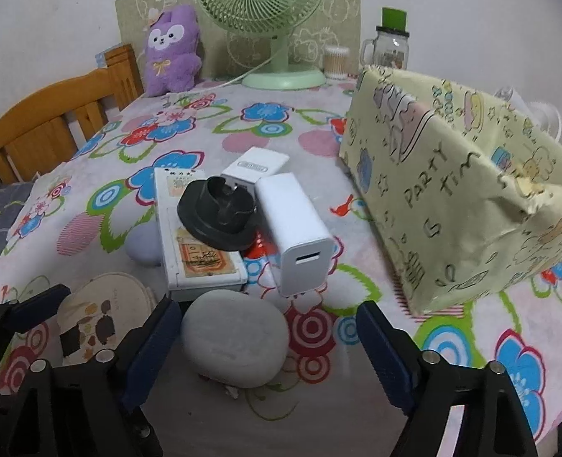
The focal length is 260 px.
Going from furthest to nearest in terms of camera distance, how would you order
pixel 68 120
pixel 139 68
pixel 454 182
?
pixel 68 120, pixel 139 68, pixel 454 182

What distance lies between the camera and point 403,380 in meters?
0.061

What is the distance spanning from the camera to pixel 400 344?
0.075 meters

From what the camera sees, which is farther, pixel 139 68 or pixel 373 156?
pixel 139 68

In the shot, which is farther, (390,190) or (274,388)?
(390,190)

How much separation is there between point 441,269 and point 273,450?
0.372 feet

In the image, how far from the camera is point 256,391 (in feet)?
0.353

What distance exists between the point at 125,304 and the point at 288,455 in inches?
4.89

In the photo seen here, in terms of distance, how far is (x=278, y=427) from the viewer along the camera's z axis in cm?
9.4

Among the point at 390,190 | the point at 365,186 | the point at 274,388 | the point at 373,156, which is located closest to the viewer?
the point at 274,388

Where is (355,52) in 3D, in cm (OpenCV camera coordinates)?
(18.8, -43.2, 51.0)

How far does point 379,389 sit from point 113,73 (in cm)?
75.0

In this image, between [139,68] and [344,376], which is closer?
[344,376]

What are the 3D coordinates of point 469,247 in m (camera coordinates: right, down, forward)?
(0.076, 0.007, 0.083)

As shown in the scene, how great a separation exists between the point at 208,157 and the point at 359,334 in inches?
8.75

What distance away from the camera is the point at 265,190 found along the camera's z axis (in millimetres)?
143

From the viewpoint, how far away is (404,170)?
0.124 m

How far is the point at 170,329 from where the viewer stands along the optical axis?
0.096 metres

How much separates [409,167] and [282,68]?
0.442 meters

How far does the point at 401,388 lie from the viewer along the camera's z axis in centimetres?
6.2

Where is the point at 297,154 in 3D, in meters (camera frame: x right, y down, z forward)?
(0.018, -0.076, 0.256)

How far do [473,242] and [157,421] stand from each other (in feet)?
0.545

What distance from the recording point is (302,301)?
0.472 ft
